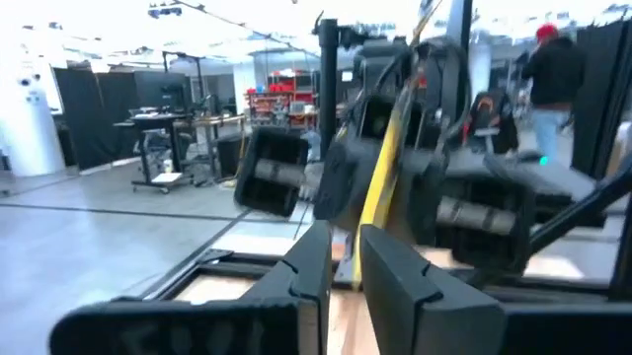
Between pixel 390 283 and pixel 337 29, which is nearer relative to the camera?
pixel 390 283

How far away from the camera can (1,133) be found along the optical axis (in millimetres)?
4450

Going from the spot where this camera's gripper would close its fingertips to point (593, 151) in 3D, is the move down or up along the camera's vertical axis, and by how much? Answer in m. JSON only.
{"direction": "up", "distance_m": 0.299}

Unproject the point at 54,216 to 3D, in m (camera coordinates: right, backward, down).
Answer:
(-2.865, -3.433, 0.392)

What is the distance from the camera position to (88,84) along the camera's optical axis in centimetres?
465.4

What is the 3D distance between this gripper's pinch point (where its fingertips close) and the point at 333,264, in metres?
0.538

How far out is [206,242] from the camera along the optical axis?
8.926ft

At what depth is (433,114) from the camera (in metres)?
0.241

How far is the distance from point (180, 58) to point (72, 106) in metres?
1.705

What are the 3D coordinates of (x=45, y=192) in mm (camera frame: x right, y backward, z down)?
(-3629, -4206, 165)

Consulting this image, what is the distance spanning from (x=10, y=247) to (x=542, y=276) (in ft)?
12.517

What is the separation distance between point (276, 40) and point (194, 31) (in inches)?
51.21

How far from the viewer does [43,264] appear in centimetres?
244.8

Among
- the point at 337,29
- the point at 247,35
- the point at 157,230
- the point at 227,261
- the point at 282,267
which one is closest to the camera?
the point at 282,267

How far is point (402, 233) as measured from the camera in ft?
0.608

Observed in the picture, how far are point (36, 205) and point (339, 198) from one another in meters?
4.892

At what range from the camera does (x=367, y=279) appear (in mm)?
93

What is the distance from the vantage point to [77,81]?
459.1cm

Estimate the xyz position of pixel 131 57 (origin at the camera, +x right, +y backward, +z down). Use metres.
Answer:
(-2.981, -5.052, -1.960)

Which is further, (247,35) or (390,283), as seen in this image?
(247,35)

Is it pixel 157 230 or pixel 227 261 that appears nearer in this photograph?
pixel 227 261

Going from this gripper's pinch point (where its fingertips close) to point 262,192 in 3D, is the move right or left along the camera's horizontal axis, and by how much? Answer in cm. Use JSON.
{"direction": "left", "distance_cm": 5.1}

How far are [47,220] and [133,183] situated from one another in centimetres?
103.1

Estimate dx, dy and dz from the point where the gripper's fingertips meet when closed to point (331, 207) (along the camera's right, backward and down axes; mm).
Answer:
(-3, -83, -3)

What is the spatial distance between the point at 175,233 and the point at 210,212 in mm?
491

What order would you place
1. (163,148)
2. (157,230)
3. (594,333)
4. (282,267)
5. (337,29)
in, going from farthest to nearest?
(163,148) > (157,230) > (337,29) > (282,267) > (594,333)

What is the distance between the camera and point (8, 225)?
3.230m
